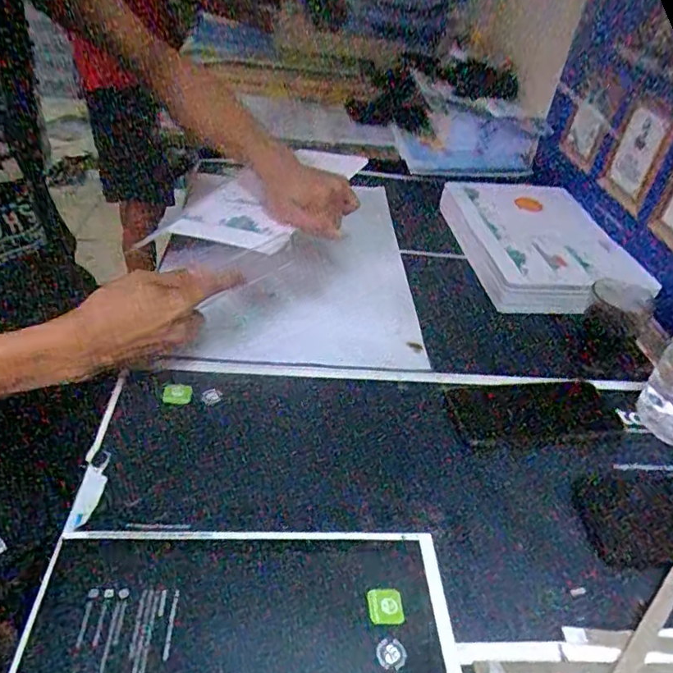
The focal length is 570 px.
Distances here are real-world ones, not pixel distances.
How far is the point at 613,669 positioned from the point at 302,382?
1.161 ft

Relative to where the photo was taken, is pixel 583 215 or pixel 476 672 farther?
pixel 583 215

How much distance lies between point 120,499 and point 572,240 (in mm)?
693

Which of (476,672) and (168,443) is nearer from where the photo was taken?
(476,672)

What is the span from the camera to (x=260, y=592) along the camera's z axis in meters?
0.408

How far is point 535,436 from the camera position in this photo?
22.02 inches

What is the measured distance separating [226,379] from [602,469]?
37.6 centimetres

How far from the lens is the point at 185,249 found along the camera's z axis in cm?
60.2

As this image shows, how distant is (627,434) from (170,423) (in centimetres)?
45.0

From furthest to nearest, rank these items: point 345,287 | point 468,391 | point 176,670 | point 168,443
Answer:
point 345,287
point 468,391
point 168,443
point 176,670

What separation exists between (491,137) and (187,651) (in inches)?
42.05

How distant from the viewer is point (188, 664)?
1.204ft

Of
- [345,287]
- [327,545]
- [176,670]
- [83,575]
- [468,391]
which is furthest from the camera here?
[345,287]

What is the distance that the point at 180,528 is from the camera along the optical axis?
0.441m

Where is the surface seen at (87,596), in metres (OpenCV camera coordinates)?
(-0.170, 0.177, 0.387)

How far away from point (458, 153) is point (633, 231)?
465 millimetres

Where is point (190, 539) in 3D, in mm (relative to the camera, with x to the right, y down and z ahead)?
(-111, 155, 434)

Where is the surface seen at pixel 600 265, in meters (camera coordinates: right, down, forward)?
(0.360, -0.097, 0.775)

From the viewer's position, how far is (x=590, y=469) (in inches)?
21.20

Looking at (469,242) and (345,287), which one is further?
(469,242)

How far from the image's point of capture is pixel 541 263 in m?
0.750

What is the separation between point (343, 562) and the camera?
42.8 cm

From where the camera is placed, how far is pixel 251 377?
59.1 centimetres
